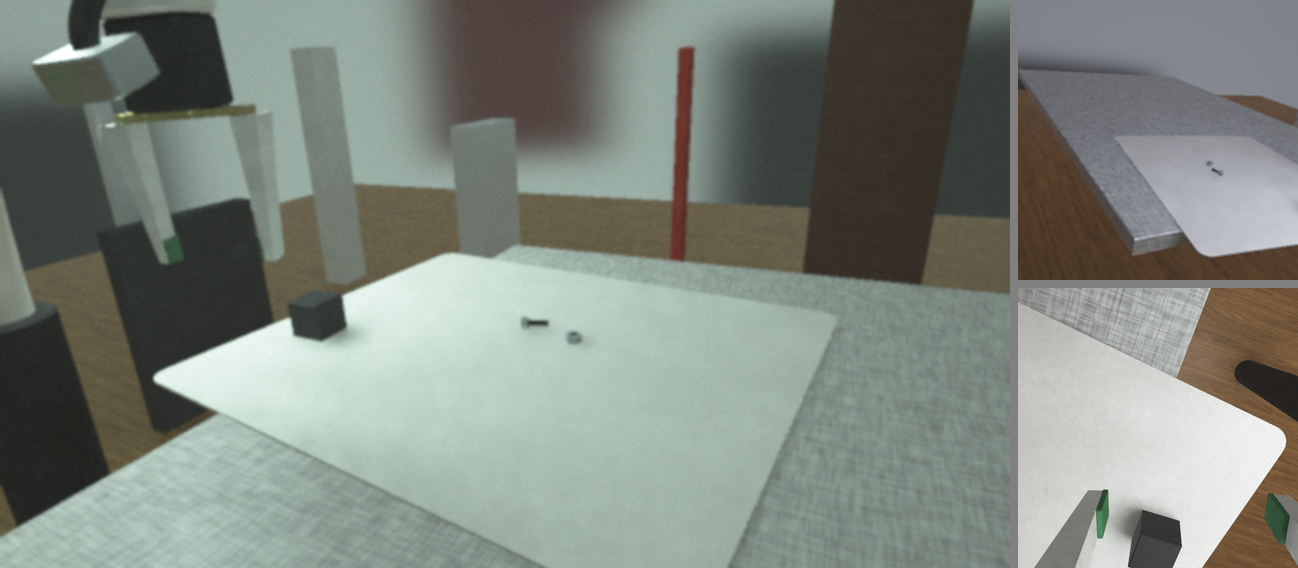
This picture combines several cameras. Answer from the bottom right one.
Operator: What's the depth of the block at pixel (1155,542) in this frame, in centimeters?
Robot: ~22.4 cm.
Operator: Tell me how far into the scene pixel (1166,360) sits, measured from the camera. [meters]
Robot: ~0.215 m.
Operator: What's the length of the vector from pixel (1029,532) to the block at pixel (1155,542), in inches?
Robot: ~5.0 in.
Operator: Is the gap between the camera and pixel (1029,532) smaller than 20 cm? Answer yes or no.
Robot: No.
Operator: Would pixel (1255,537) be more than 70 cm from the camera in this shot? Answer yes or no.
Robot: Yes.
